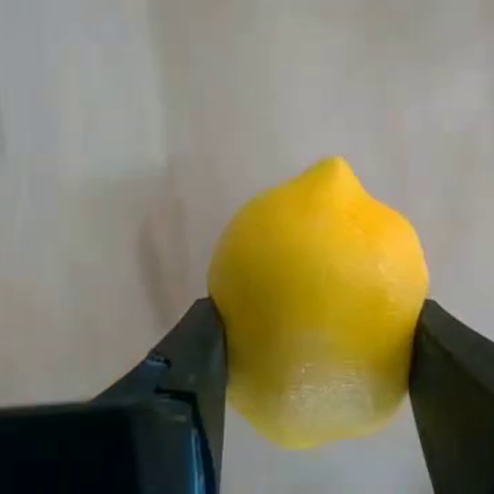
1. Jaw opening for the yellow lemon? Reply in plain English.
0.043 m
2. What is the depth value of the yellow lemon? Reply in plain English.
The yellow lemon sits about 0.087 m away.
